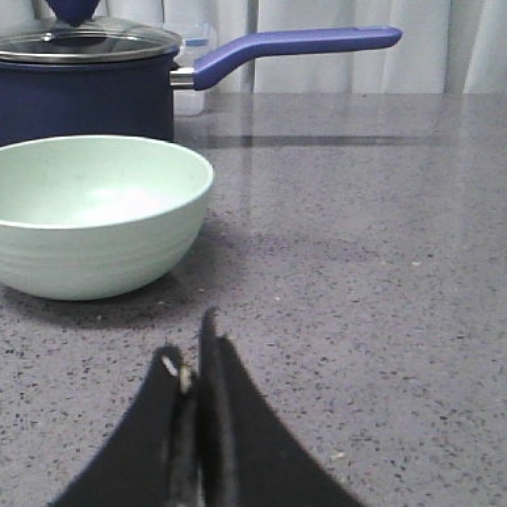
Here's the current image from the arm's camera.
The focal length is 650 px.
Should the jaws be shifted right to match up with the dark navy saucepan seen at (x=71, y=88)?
nope

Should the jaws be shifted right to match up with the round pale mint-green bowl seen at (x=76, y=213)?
nope

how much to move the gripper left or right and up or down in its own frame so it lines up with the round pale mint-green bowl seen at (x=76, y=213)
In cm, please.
6.9 cm to the left, then 6.3 cm down

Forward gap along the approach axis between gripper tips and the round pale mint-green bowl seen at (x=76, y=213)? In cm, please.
26.5 cm

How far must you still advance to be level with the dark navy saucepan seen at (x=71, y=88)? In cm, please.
35.2 cm

